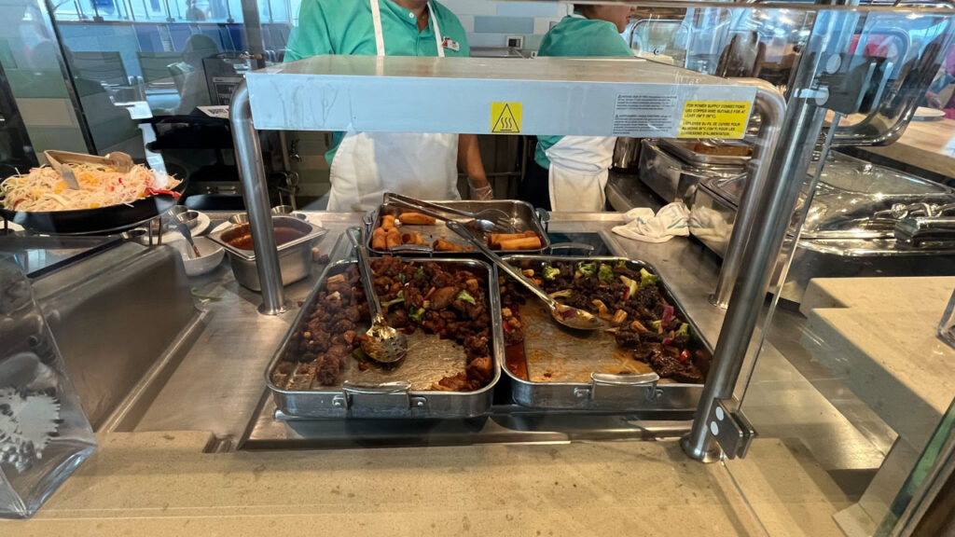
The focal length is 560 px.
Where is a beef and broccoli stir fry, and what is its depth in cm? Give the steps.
Pixel: (619, 309)
Edge pixels: (503, 278), (709, 352)
Span in pixels = √((709 − 503)² + (352 − 278)²) = 219 px
True span ≈ 34.3 cm
Depth = focal length × true span ÷ span in pixels = 560 × 34.3 ÷ 219 = 87.7 cm
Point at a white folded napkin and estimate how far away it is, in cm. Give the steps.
Pixel: (655, 224)
Edge pixels: (613, 229), (688, 217)
Span in pixels = √((688 − 613)² + (229 − 217)²) = 76 px
True span ≈ 16.3 cm
Depth = focal length × true span ÷ span in pixels = 560 × 16.3 ÷ 76 = 120.1 cm
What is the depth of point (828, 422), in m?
0.631
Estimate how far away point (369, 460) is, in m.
0.628
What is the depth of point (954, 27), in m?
0.543
